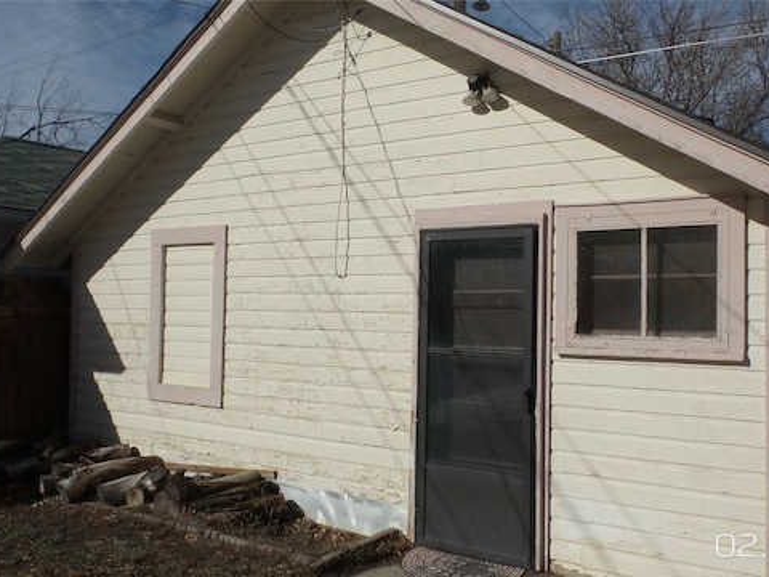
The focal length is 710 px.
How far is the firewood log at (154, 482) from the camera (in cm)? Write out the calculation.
Endpoints: (164, 467), (146, 494)
Real size ≈ 29.5 cm
Apparent size = √((164 - 146)² + (494 - 467)²) = 32 px
Depth = focal length · real size / apparent size = 710 · 29.5 / 32 = 654.5 cm
